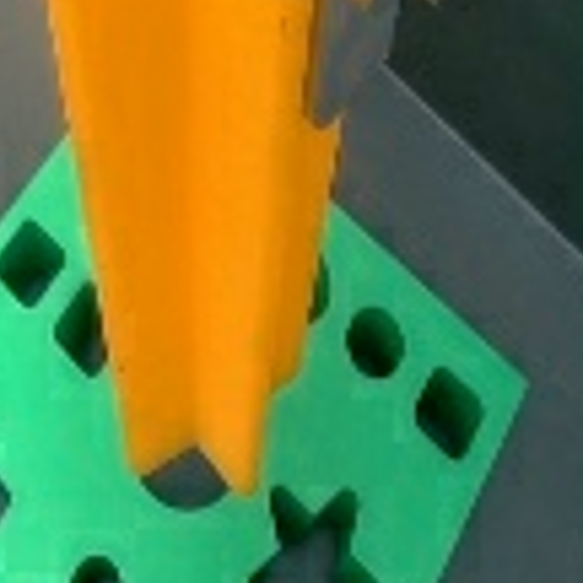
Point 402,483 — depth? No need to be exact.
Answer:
roughly 0.38 meters
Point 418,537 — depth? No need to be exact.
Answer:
roughly 0.38 meters
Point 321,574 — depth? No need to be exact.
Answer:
roughly 0.41 meters
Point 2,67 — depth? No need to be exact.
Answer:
roughly 0.47 meters
